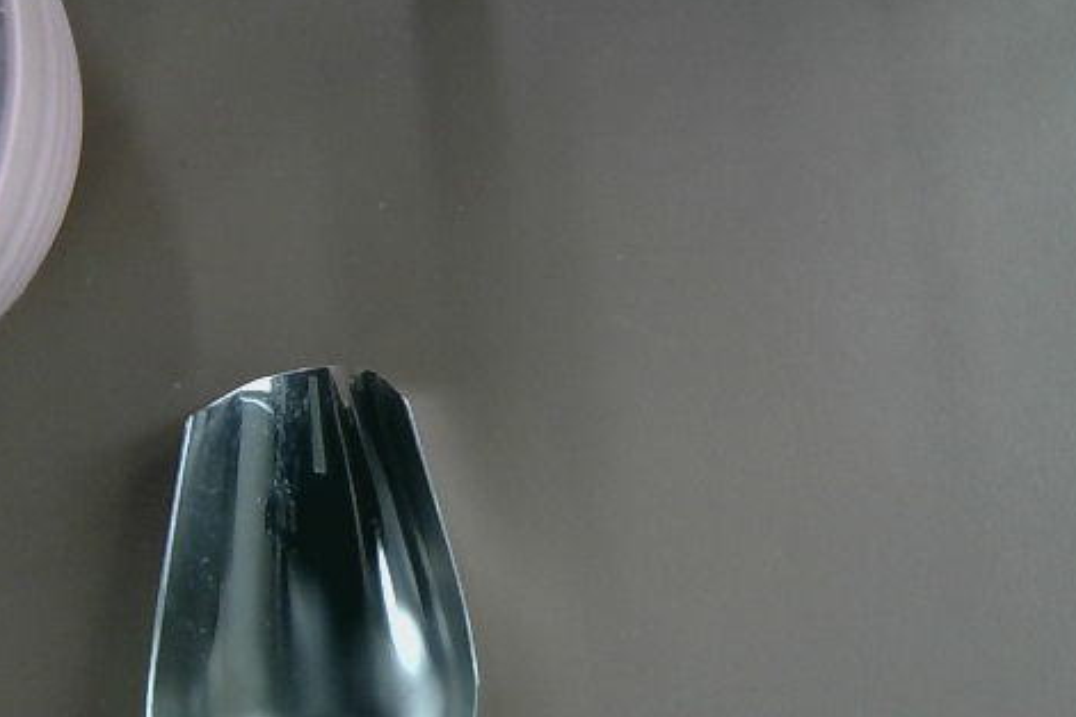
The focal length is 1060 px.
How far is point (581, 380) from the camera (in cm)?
34.3
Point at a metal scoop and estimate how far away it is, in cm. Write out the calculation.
Location: (311, 683)
Edges: (157, 618), (470, 647)
Apparent size = √((470 - 157)² + (647 - 618)²) = 314 px
Actual size ≈ 9.4 cm
Distance from the camera = focal length · actual size / apparent size = 1060 · 9.4 / 314 = 31.7 cm
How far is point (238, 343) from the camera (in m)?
0.346
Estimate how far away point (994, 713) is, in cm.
33.7
